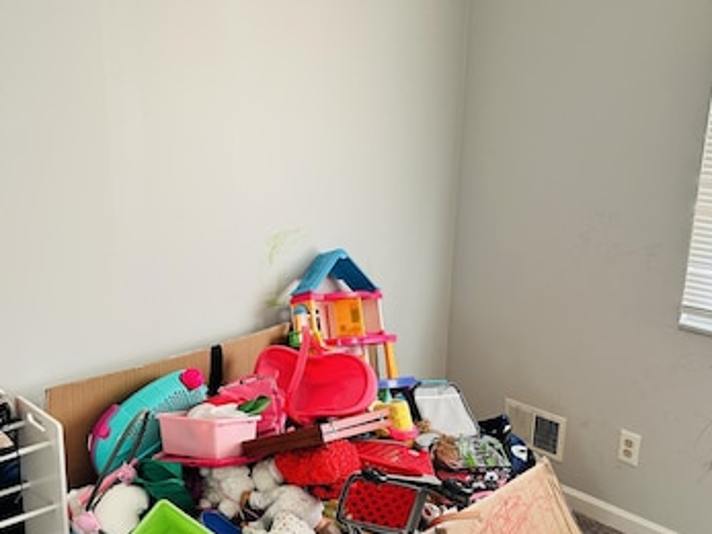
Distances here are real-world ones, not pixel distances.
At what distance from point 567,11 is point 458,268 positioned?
910 millimetres

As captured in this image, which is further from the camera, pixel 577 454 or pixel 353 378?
pixel 577 454

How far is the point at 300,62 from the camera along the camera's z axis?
2.81 meters

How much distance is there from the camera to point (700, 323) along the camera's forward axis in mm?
2758

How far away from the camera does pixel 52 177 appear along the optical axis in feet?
7.59

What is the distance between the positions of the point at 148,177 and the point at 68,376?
1.89 feet

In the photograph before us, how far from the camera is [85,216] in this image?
2399mm

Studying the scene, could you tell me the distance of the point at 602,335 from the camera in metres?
2.97

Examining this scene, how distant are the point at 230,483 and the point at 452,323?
133 cm

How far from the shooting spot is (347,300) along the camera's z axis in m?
2.95

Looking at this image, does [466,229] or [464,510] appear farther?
[466,229]

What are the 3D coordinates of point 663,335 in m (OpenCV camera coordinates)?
(0.88, 0.20, 2.83)

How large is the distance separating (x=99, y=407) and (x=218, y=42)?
1.04 metres

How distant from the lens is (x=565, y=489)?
10.3ft

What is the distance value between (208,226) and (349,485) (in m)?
0.86

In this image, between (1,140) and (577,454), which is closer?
(1,140)

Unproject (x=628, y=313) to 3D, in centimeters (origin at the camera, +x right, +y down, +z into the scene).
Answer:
(80, 14, 290)

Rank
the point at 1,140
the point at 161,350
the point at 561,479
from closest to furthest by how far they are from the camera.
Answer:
the point at 1,140
the point at 161,350
the point at 561,479

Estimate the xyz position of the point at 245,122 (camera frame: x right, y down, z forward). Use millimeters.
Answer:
(-318, -410, 2707)

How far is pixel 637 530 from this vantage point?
9.69 feet

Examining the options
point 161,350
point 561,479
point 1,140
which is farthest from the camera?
point 561,479

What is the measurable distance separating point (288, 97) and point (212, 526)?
4.17 ft

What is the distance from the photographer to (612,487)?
3.02 meters
